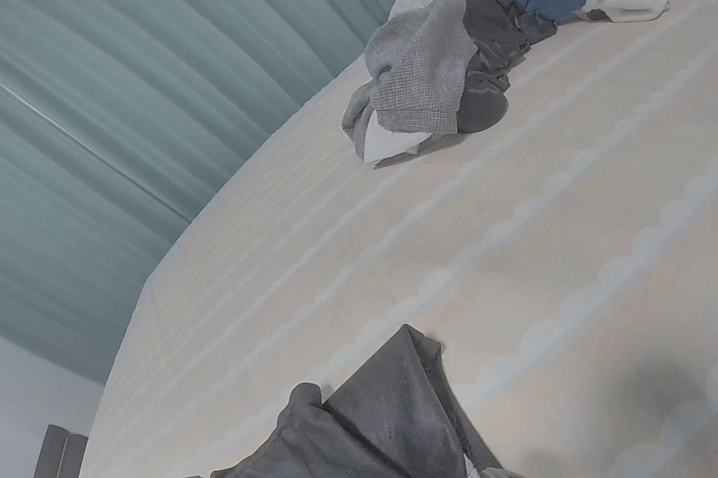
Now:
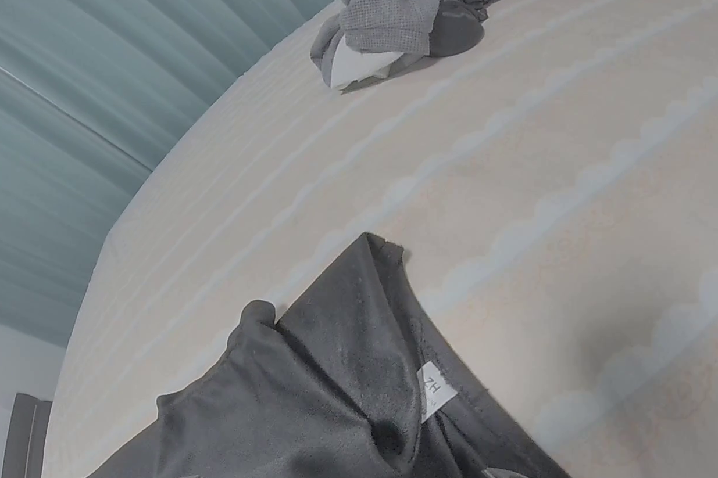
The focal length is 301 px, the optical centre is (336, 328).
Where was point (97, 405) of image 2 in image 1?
[138, 453]
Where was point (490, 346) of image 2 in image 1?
[517, 441]
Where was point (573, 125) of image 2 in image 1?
[597, 215]
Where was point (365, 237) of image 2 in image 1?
[405, 329]
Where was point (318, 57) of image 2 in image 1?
[349, 128]
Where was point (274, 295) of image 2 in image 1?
[319, 375]
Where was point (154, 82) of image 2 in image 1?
[191, 137]
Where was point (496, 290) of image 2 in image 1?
[524, 388]
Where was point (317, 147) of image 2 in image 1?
[354, 225]
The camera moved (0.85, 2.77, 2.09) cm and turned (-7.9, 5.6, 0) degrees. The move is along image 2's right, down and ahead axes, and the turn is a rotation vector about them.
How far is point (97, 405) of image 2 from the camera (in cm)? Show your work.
Same point in image 1: (138, 453)
Lens distortion: too large to triangulate
Estimated depth ~ 38.5 cm
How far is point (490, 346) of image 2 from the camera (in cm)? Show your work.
Same point in image 1: (517, 441)
Lens distortion: too large to triangulate
Estimated depth ~ 11.9 cm
